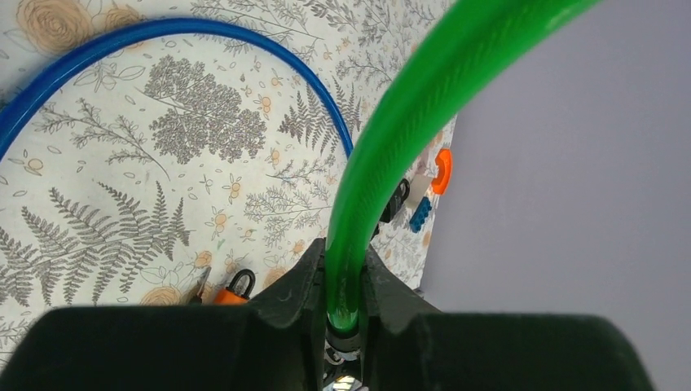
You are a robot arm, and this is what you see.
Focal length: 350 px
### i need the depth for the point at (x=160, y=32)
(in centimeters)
26.9

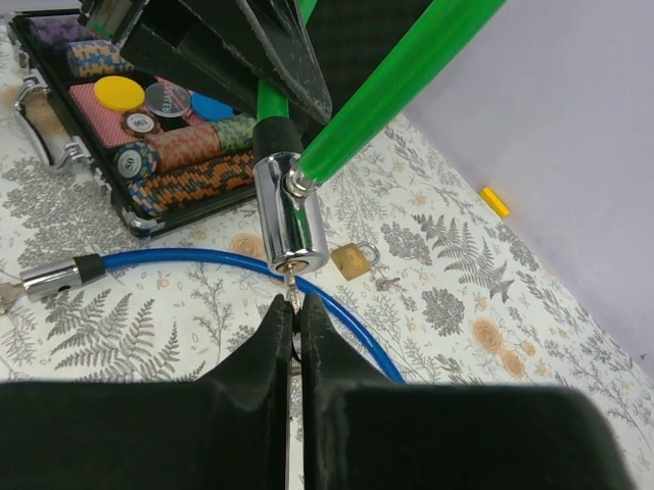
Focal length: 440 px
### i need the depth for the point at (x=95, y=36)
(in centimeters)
46.3

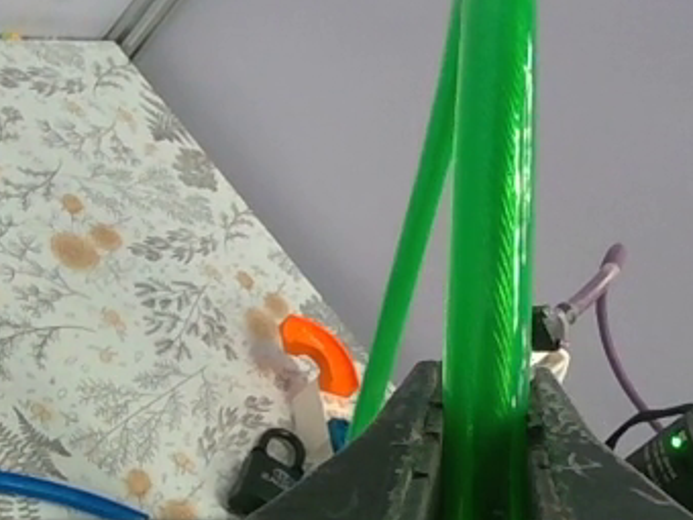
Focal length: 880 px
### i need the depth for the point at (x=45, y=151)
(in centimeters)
81.6

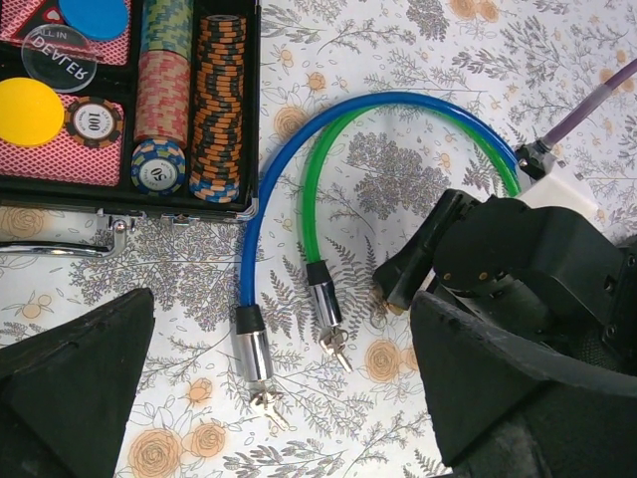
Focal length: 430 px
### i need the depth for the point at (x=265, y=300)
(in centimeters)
37.0

